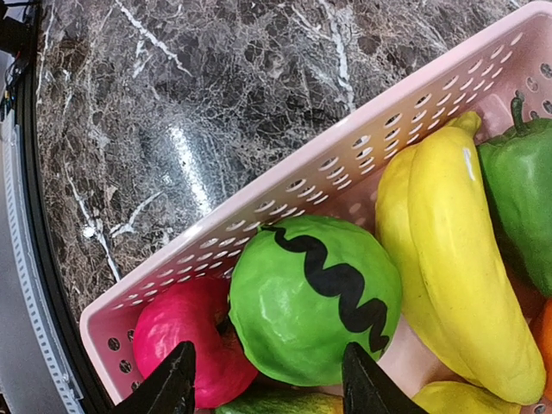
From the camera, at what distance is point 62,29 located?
0.315 meters

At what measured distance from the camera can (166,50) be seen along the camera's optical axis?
0.230m

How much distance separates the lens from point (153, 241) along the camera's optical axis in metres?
0.222

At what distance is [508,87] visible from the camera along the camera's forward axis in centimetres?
13.2

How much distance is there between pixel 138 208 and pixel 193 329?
13.9 centimetres

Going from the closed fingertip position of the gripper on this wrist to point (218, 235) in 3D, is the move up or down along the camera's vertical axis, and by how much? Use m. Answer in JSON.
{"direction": "up", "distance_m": 0.041}

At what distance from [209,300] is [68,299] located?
23.7 centimetres

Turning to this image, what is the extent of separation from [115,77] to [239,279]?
25.6 cm

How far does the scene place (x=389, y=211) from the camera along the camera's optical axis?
0.123m

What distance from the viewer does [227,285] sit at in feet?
0.521

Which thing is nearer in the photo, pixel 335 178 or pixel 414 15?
pixel 335 178

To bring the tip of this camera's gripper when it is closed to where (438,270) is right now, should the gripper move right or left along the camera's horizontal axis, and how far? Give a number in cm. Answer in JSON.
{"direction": "right", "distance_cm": 6.3}

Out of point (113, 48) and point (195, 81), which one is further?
point (113, 48)

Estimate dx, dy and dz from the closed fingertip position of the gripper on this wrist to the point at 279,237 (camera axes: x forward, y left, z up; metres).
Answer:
(0.021, -0.004, 0.040)

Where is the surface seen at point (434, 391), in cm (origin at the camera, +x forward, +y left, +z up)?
(11.8, -8.7, -9.6)

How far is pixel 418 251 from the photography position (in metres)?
0.105

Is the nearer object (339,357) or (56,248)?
(339,357)

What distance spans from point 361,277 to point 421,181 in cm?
4.3

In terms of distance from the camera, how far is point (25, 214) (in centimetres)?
30.6

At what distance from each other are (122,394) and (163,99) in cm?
21.8

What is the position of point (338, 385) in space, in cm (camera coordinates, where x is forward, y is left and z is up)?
(15.8, -4.4, -11.1)

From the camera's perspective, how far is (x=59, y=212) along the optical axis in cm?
27.5

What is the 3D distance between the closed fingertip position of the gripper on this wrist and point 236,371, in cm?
4.7

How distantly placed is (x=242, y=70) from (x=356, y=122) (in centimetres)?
14.1

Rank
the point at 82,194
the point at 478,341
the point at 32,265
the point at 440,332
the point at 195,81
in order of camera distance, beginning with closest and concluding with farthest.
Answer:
1. the point at 478,341
2. the point at 440,332
3. the point at 195,81
4. the point at 82,194
5. the point at 32,265

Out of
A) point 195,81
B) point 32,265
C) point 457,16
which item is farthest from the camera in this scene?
point 32,265

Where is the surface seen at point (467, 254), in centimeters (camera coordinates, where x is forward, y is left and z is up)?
(9.1, -7.3, -1.7)
